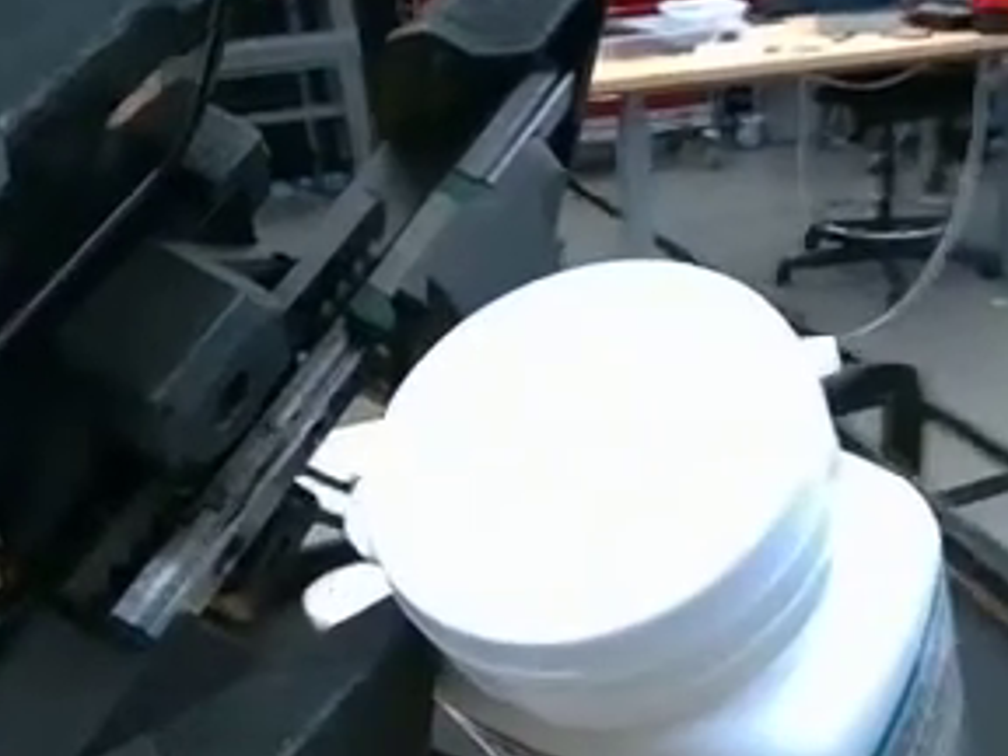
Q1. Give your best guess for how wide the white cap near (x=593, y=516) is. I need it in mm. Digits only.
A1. 41

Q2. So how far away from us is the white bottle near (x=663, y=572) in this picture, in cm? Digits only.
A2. 9

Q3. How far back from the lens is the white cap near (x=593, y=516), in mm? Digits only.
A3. 94

